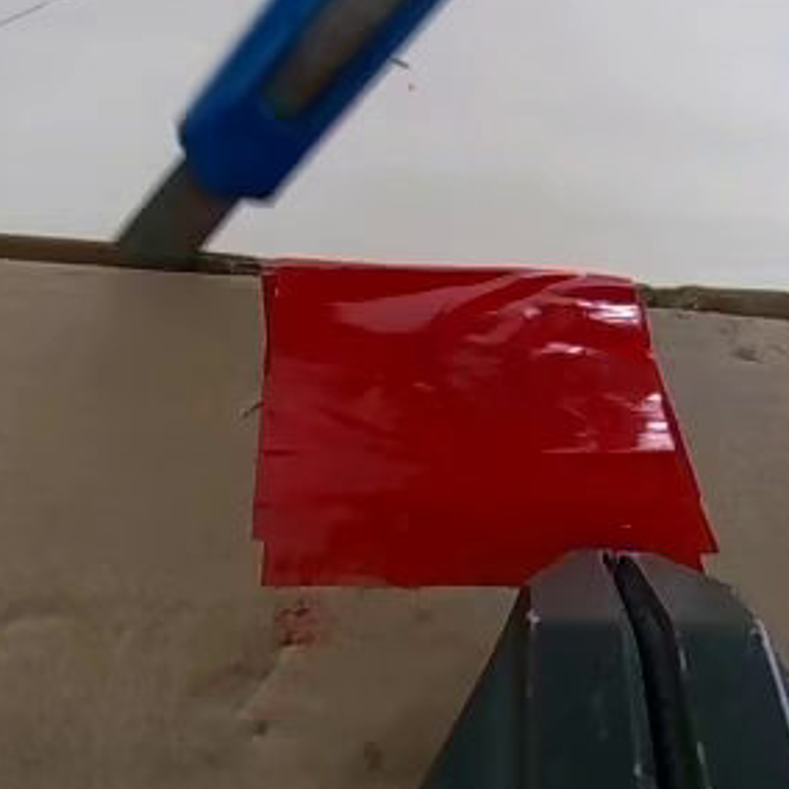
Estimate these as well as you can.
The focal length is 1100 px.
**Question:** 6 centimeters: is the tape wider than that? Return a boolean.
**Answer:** False

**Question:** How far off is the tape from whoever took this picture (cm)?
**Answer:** 11.8 centimeters

